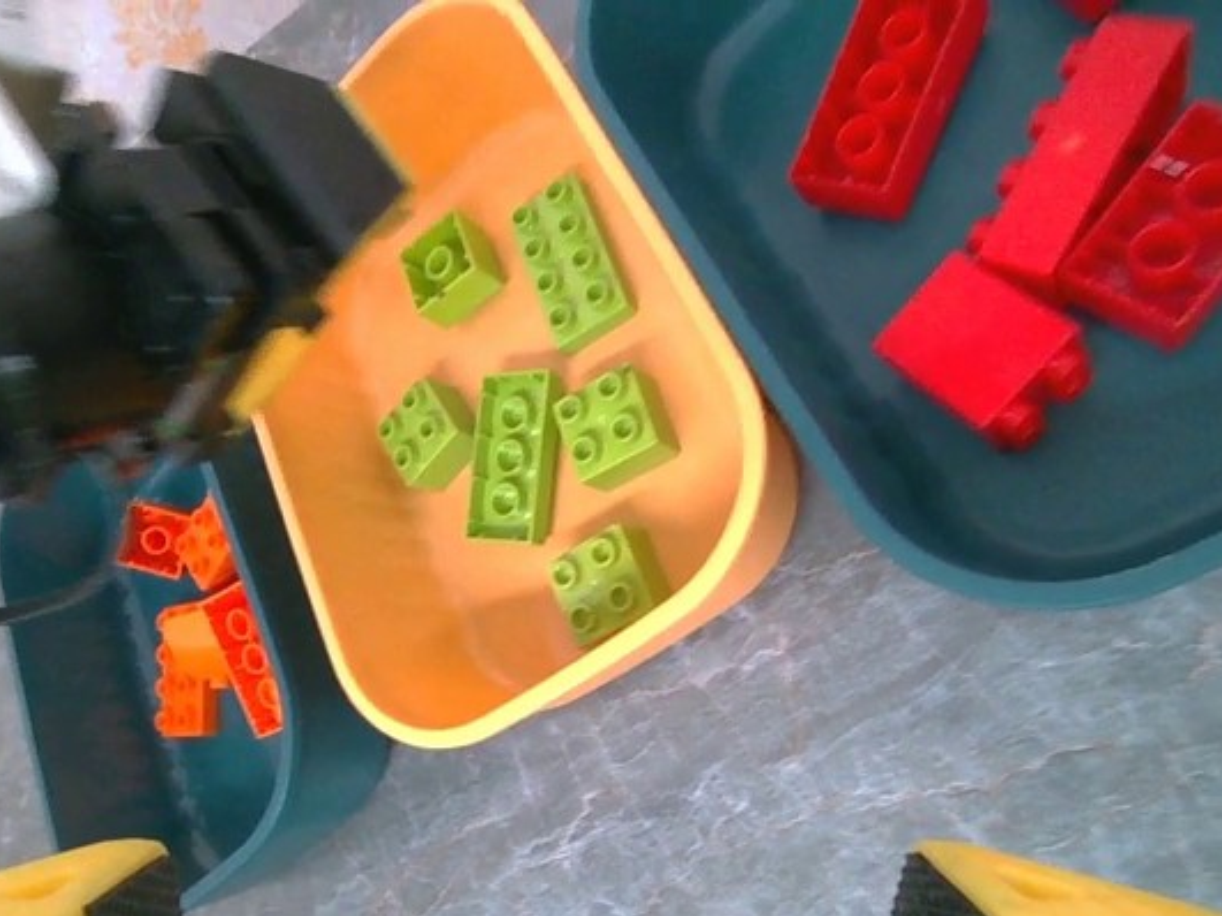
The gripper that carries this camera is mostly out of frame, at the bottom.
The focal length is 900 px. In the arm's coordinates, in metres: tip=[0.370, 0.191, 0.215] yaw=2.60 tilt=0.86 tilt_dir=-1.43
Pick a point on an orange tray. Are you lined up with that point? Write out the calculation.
Orange tray: at (447, 638)
Where the gripper would land if lowered vertically: (951, 771)
Gap right in the image ≈ -0.173 m
Gap up in the image ≈ 0.044 m
Image right, in the arm's axes = (cos(yaw), sin(yaw)) = (cos(2.60), sin(2.60)) = (-0.857, 0.516)
Image up, in the arm's axes = (-sin(yaw), cos(yaw)) = (-0.516, -0.857)
Move = gap right * image right + gap up * image up = -0.173 * (-0.857, 0.516) + 0.044 * (-0.516, -0.857) = (0.126, -0.127) m
Goal = tip + move = (0.370, 0.191) + (0.126, -0.127) = (0.496, 0.064) m
Distance to move = sqrt(0.126^2 + (-0.127)^2) = 0.179 m
Lined up (within 0.02 m)? 0.179 >= 0.02, so no
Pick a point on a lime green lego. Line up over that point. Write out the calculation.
Lime green lego: at (560, 235)
Where the gripper would land if lowered vertically: (951, 771)
Gap right in the image ≈ -0.116 m
Gap up in the image ≈ 0.189 m
Image right, in the arm's axes = (cos(yaw), sin(yaw)) = (cos(2.60), sin(2.60)) = (-0.857, 0.516)
Image up, in the arm's axes = (-sin(yaw), cos(yaw)) = (-0.516, -0.857)
Move = gap right * image right + gap up * image up = -0.116 * (-0.857, 0.516) + 0.189 * (-0.516, -0.857) = (0.002, -0.222) m
Goal = tip + move = (0.370, 0.191) + (0.002, -0.222) = (0.372, -0.031) m
Distance to move = sqrt(0.002^2 + (-0.222)^2) = 0.222 m
Lined up before moving (within 0.02 m)? 0.222 >= 0.02, so no
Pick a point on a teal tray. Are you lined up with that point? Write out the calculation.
Teal tray: at (1133, 500)
Where the gripper would land if lowered vertically: (951, 771)
Gap right in the image ≈ 0.050 m
Gap up in the image ≈ 0.071 m
Image right, in the arm's axes = (cos(yaw), sin(yaw)) = (cos(2.60), sin(2.60)) = (-0.857, 0.516)
Image up, in the arm's axes = (-sin(yaw), cos(yaw)) = (-0.516, -0.857)
Move = gap right * image right + gap up * image up = 0.050 * (-0.857, 0.516) + 0.071 * (-0.516, -0.857) = (-0.079, -0.035) m
Goal = tip + move = (0.370, 0.191) + (-0.079, -0.035) = (0.291, 0.156) m
Distance to move = sqrt((-0.079)^2 + (-0.035)^2) = 0.086 m
Lined up (within 0.02 m)? 0.086 >= 0.02, so no
